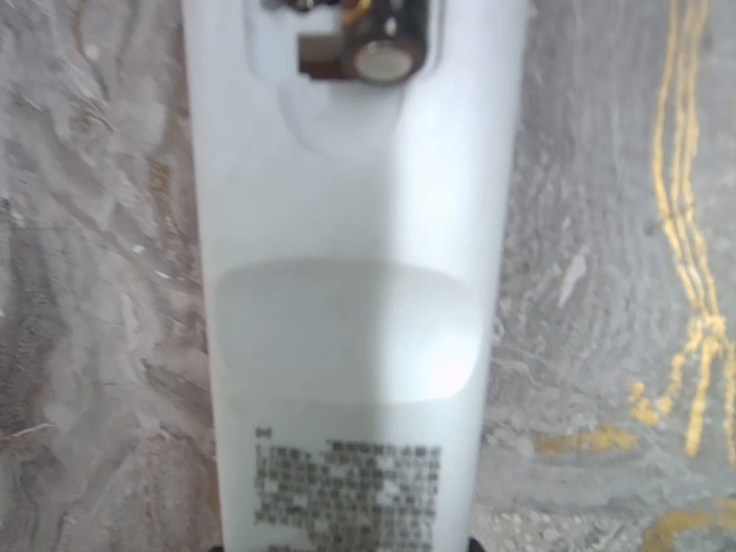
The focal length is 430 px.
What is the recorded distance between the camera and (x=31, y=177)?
0.487ft

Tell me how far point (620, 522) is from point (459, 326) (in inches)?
3.27

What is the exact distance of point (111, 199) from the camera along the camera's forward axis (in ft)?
0.460

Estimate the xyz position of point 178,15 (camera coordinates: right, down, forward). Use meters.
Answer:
(-0.055, -0.070, 0.128)

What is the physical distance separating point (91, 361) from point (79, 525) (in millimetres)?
69

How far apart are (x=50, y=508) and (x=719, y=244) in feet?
0.786

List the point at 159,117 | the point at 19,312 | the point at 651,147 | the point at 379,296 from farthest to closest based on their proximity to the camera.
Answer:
the point at 19,312, the point at 159,117, the point at 651,147, the point at 379,296

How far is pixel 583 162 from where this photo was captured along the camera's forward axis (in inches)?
4.14

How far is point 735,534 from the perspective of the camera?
0.335 ft

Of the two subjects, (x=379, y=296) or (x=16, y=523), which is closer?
(x=379, y=296)

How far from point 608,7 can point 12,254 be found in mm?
199

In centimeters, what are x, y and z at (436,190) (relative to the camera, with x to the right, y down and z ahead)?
(1.0, -1.1, 6.4)

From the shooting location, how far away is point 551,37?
0.105 metres

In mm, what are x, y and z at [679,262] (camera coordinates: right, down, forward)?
(70, -2, 102)

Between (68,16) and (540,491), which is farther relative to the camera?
(68,16)

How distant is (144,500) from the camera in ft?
0.486

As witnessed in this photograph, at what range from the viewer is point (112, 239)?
14.2cm

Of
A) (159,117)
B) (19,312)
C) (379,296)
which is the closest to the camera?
(379,296)

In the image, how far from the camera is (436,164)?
0.064 m

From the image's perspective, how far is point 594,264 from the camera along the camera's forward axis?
106 mm

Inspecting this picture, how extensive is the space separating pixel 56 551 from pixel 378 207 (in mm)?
206

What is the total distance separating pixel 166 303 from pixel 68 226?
0.046 meters
